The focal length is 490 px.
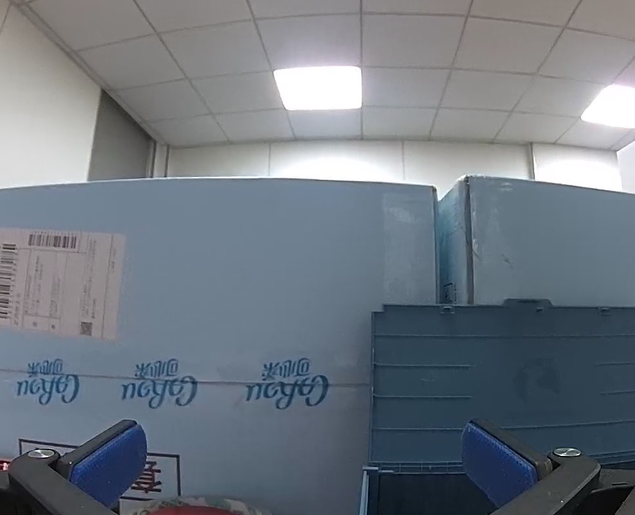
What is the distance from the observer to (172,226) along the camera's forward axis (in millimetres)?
318

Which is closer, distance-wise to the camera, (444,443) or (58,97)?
(444,443)

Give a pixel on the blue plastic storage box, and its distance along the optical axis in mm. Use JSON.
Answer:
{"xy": [519, 371], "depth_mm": 265}

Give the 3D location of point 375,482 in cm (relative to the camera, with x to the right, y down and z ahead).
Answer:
(3.2, 12.0, 23.9)

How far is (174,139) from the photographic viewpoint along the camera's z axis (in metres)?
4.108

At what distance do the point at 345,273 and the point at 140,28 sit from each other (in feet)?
9.113

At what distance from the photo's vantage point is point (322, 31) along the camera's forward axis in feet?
8.625

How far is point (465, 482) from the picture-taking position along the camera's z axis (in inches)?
9.33

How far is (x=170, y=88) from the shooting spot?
10.632ft

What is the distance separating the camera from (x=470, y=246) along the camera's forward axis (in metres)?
0.300

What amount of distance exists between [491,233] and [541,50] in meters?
2.926

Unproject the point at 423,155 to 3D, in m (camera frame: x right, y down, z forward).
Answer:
(0.913, -0.886, 4.070)

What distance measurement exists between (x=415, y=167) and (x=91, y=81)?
266.8 cm

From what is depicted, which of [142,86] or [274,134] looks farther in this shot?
[274,134]

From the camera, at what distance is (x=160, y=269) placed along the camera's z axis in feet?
1.028

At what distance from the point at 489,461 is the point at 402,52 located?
3059 mm

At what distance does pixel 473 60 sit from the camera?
283.2 cm

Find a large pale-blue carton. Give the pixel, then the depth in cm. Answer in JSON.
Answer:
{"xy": [174, 300], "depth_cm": 31.1}

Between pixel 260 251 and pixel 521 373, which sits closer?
pixel 521 373
